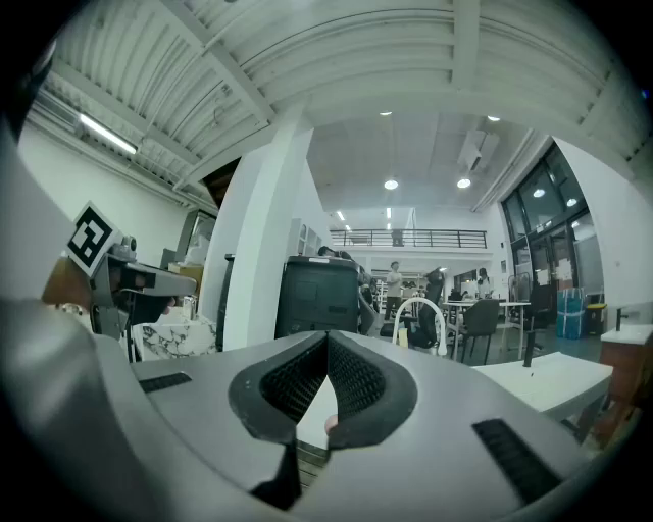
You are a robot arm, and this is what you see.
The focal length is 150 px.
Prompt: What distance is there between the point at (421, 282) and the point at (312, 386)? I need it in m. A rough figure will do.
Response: Approximately 5.92 m.

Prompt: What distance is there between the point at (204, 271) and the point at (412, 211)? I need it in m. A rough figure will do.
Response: Approximately 6.99 m.

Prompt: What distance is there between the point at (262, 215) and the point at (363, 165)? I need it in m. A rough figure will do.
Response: Approximately 5.18 m.

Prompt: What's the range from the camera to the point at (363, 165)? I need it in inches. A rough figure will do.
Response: Around 191 in.

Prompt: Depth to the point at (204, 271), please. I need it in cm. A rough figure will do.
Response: Its depth is about 135 cm.

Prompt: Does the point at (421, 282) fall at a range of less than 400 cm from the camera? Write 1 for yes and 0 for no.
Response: 0

